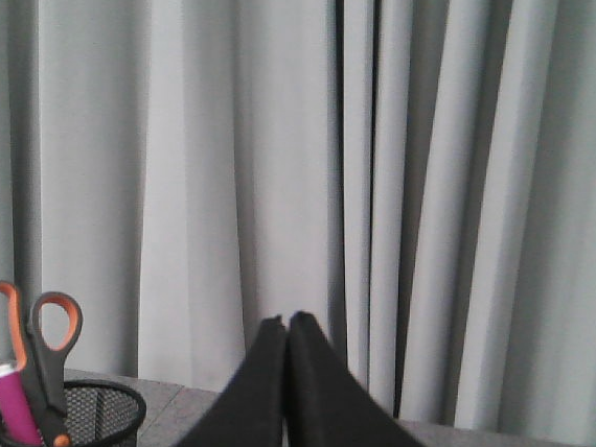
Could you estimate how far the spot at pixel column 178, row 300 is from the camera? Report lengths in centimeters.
Close to 57.8 cm.
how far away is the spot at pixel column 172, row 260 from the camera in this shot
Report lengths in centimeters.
The camera is 57.3 cm from the spot at pixel column 172, row 260.
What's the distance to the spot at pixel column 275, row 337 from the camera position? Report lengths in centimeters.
That's 9.9 cm.
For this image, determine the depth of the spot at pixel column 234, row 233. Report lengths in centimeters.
Its depth is about 57.6 cm.
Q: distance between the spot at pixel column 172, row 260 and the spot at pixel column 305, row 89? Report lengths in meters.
Around 0.239 m.
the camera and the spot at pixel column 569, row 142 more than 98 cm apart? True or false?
false
